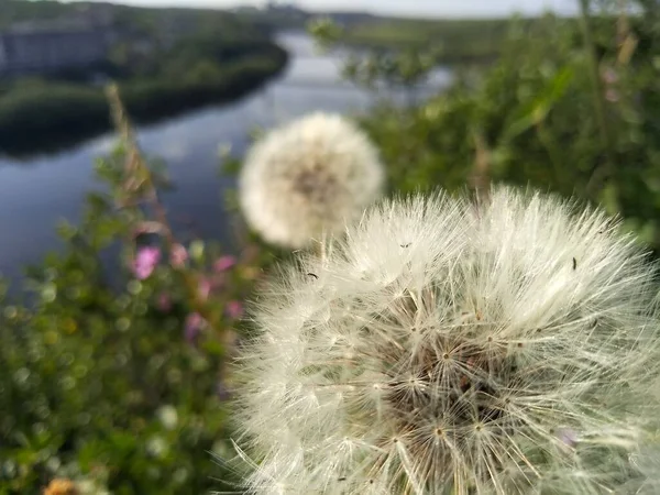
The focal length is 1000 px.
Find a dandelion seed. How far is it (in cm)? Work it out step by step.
Pixel: (309, 179)
Edge pixels: (245, 217), (370, 143)
Span in pixels = √((370 − 245)² + (217 − 143)²) = 145 px
True span ≈ 4.5 cm
Depth = focal length × true span ÷ span in pixels = 1000 × 4.5 ÷ 145 = 31.0 cm
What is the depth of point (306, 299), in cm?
20.6
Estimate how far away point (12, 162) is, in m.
0.383
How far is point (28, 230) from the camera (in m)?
0.377
